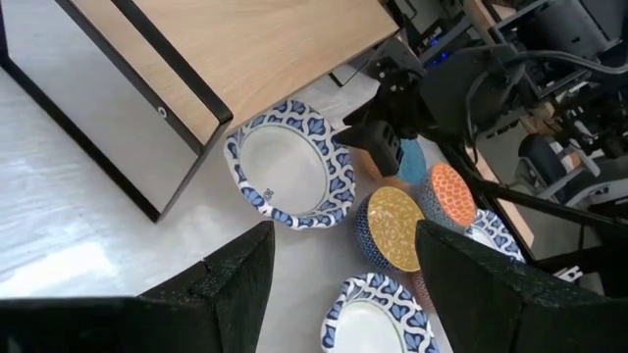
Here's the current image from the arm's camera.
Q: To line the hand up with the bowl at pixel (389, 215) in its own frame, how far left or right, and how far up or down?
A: 0.088 m to the right, then 0.140 m down
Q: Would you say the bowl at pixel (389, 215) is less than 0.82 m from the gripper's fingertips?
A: yep
